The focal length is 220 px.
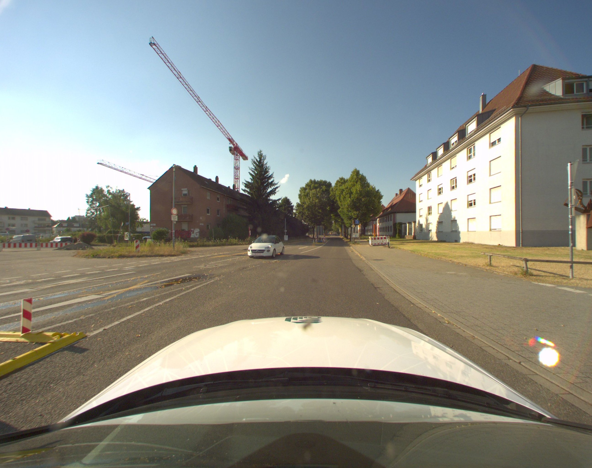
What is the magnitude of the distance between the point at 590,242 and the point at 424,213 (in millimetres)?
23711

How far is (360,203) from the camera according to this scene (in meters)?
31.1

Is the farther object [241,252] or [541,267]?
[241,252]

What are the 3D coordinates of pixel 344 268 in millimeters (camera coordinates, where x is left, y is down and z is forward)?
(-2055, 1629, 10342)

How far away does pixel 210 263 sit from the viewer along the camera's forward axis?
11655 millimetres

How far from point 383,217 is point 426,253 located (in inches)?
2396

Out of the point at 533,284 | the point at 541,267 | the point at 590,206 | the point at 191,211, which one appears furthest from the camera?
the point at 191,211

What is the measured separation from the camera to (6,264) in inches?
557

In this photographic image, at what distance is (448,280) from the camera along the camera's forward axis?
732 centimetres

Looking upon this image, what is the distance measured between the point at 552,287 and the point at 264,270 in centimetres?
912

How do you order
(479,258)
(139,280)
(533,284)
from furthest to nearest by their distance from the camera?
(479,258), (139,280), (533,284)

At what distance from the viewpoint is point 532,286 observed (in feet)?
20.4

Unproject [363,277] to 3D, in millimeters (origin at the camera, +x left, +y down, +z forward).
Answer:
(-2319, 1622, 8048)

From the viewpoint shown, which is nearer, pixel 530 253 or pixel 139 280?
pixel 139 280

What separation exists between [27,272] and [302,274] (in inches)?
485

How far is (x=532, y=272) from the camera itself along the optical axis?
315 inches

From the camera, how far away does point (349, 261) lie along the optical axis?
12.9 meters

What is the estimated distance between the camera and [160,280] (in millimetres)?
7528

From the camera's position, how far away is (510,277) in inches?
297

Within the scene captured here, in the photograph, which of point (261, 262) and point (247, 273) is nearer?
point (247, 273)

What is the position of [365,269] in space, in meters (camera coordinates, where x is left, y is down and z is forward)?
(-2.92, 1.62, 9.96)

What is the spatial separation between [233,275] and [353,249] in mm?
17778

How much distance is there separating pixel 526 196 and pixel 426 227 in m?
19.3
